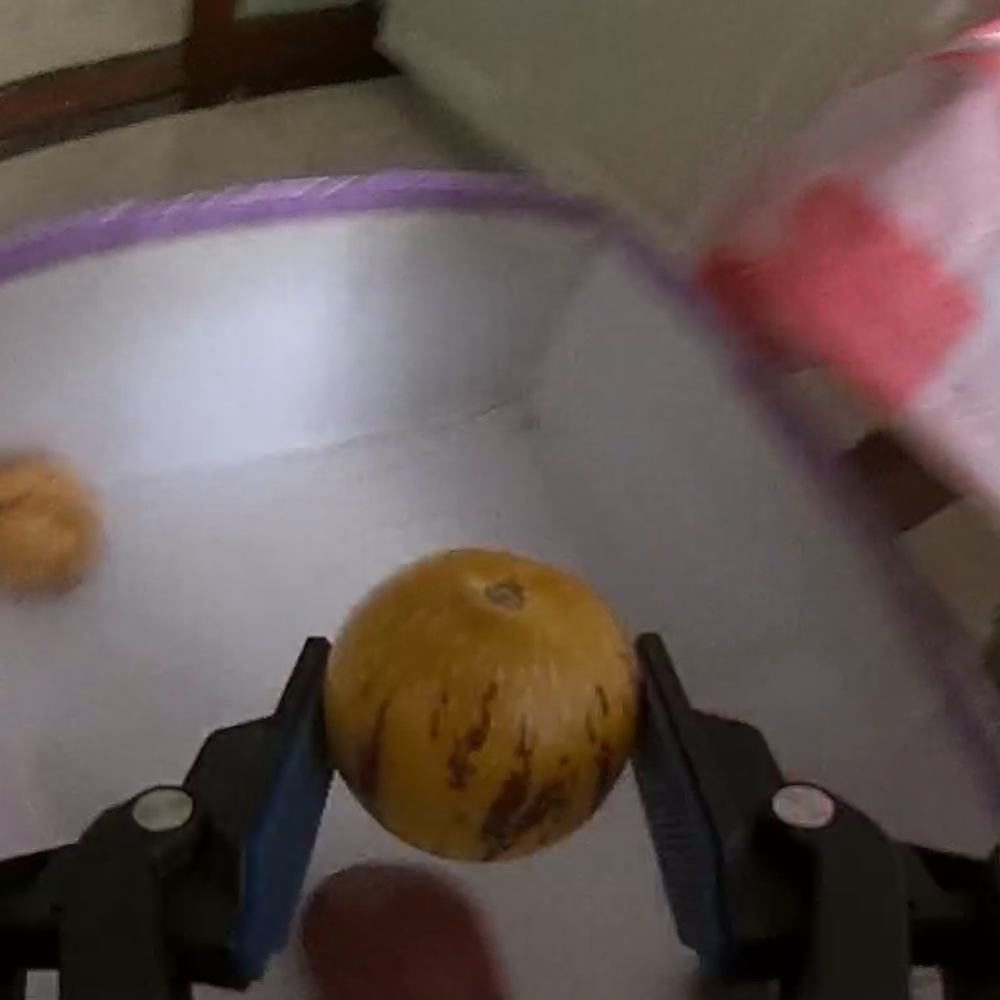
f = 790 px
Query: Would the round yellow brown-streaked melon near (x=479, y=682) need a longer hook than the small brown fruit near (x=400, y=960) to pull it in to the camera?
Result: no
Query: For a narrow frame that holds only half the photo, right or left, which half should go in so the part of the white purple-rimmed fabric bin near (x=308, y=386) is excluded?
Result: right
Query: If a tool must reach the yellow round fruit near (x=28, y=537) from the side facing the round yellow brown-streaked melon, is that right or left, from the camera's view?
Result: right
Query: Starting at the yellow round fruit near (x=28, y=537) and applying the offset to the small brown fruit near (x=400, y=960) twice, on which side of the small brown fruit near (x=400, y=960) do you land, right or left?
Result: right
